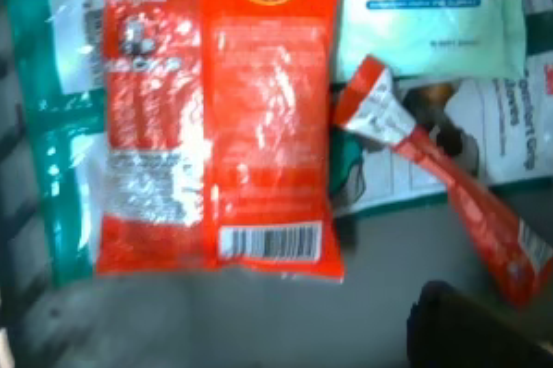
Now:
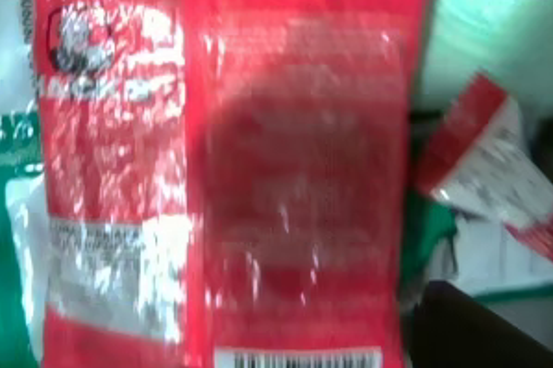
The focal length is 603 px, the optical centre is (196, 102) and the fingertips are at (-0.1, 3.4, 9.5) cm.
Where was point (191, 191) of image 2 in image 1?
[204, 125]
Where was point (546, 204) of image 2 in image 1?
[409, 124]
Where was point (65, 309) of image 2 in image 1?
[120, 212]
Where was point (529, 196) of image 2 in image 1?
[399, 121]
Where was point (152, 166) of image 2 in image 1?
[180, 112]
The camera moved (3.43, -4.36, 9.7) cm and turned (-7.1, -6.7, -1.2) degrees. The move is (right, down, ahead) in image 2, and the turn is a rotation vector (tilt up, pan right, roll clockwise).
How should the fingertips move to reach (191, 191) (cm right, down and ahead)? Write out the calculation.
Same point in image 1: (204, 125)
Lens distortion: small
Corrected for the turn = (204, 125) rotated by (7.1, 6.7, 1.2) degrees = (275, 51)
Shift in y = 51 - 191 = -140 px
Pixels from centre = 51 - 102 = -51 px
Depth = (focal length * move down - pixels from centre * move ahead) / shift = (603 * (-4.36) - (-51) * 9.7) / (-140) = (-2629.08 - (-494.7)) / (-140) = -2134.38 / (-140) = 15.2 cm
Right of the camera = (x - centre x) * depth / focal length = (191 - 196) * 15.2 / 603 = -0.1 cm
Down from the camera = (y - centre y) * depth / focal length = (191 - 102) * 15.2 / 603 = 2.2 cm
From the fingertips = (right, down, depth) - fingertips = (-0.1, 2.2, 15.2) - (-0.1, 3.4, 9.5) = (0.0, -1.2, 5.7) cm
If I closed now, would that point be between the fingertips? no
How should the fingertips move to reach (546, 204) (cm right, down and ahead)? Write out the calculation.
Same point in image 1: (409, 124)
Lens distortion: small
Corrected for the turn = (409, 124) rotated by (7.1, 6.7, 1.2) degrees = (493, 54)
Shift in y = 54 - 204 = -150 px
Pixels from centre = 54 - 102 = -48 px
Depth = (focal length * move down - pixels from centre * move ahead) / shift = (603 * (-4.36) - (-48) * 9.7) / (-150) = (-2629.08 - (-465.6)) / (-150) = -2163.48 / (-150) = 14.4 cm
Right of the camera: about 8.5 cm
Down from the camera: about 2.5 cm
From the fingertips = (right, down, depth) - fingertips = (8.5, 2.5, 14.4) - (-0.1, 3.4, 9.5) = (8.6, -0.9, 4.9) cm
If I closed now, would that point be between the fingertips? no
